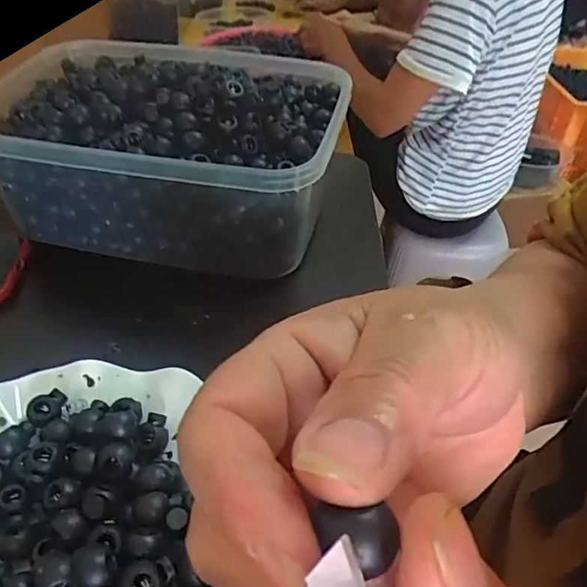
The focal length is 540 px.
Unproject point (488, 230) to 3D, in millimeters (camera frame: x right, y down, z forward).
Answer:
(415, -133, 1182)

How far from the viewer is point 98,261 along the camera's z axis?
37.9 cm

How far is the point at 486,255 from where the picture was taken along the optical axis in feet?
3.819

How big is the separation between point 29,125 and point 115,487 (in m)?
0.243

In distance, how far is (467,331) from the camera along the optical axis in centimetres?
13.4

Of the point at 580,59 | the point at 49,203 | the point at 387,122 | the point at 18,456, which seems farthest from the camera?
the point at 580,59

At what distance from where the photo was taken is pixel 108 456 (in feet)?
0.748

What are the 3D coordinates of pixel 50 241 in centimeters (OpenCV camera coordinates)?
(-17.3, -3.7, 38.2)

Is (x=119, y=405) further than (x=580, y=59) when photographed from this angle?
No

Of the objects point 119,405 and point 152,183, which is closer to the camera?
point 119,405

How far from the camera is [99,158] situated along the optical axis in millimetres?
310

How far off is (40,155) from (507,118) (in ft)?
2.792

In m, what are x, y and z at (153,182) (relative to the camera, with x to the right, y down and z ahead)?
(-0.081, -0.064, 0.314)

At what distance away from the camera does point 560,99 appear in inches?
71.74

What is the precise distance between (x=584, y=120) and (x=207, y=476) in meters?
1.866

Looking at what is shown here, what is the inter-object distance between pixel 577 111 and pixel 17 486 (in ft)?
6.025

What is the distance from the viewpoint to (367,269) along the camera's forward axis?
1.878 ft

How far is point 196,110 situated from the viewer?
1.106 ft

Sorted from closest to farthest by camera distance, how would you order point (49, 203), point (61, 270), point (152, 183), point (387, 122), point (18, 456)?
point (18, 456) < point (152, 183) < point (49, 203) < point (61, 270) < point (387, 122)

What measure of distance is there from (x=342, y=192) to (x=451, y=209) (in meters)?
0.634

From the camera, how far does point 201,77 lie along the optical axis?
354 mm

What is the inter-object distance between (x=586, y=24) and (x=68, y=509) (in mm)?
2784

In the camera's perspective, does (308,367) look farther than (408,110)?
No
